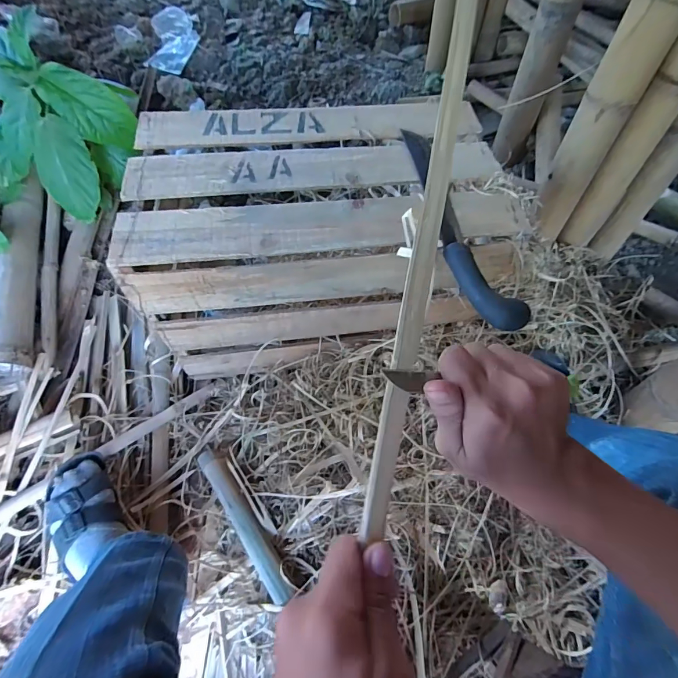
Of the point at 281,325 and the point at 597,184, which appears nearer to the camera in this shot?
the point at 281,325

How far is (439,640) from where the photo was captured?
24.45 inches

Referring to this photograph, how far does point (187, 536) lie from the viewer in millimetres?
673

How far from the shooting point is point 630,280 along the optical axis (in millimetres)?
931

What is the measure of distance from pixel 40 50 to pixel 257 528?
1702mm

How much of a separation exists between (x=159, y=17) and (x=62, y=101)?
3.191ft

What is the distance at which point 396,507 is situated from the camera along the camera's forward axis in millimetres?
635

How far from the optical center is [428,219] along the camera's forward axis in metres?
0.264

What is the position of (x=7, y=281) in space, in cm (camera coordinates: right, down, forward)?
(-66.7, -11.5, 78.0)

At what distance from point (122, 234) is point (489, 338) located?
622 mm

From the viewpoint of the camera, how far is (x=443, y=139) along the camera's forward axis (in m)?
0.276

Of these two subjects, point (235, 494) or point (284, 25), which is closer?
point (235, 494)

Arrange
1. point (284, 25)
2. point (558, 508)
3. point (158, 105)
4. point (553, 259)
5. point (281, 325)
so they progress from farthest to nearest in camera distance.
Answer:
point (284, 25), point (158, 105), point (553, 259), point (281, 325), point (558, 508)

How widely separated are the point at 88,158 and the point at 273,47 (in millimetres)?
989

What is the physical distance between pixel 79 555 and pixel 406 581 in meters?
0.506

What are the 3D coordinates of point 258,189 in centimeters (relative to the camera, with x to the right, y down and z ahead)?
(-12.2, -22.6, 58.6)

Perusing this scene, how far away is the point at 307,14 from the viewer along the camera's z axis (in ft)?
5.233

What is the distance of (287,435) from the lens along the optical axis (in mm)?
701

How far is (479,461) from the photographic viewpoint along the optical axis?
0.796ft

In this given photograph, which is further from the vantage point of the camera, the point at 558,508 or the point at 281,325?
the point at 281,325

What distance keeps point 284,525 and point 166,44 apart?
162.9 centimetres

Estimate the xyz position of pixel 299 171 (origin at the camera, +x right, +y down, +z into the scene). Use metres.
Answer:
(-0.061, -0.260, 0.601)

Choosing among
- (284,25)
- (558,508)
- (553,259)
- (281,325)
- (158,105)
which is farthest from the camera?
(284,25)
